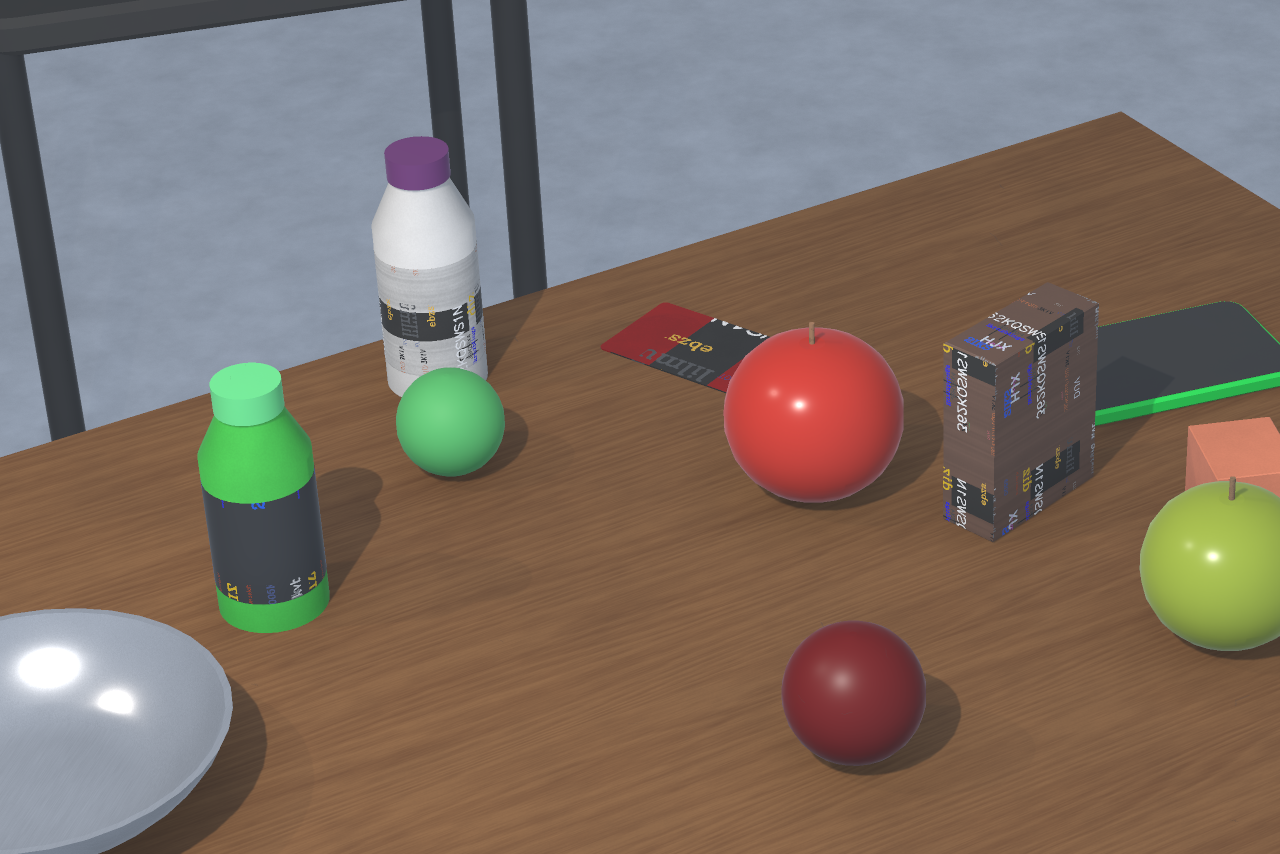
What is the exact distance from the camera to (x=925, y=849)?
122.6 centimetres

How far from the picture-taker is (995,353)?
1360mm

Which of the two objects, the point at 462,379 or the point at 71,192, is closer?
the point at 462,379

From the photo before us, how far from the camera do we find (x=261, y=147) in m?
3.153

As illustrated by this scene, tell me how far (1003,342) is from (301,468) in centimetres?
30.5

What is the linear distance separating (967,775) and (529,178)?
4.235ft

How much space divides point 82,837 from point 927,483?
0.440 meters

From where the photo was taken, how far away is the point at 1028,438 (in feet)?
4.566

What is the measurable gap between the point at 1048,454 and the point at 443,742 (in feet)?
1.005

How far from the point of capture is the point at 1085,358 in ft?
4.600

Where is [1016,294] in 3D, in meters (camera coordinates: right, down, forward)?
(0.188, -0.066, 1.588)

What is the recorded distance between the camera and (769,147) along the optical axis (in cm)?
310.0

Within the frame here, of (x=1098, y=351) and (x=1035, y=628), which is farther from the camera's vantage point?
(x=1098, y=351)

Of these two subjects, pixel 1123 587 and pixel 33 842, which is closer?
pixel 33 842

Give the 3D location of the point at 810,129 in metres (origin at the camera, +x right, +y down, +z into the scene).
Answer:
(0.168, -0.293, 3.129)

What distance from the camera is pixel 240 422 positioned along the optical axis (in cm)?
132.5

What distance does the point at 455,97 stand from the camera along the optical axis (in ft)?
9.406
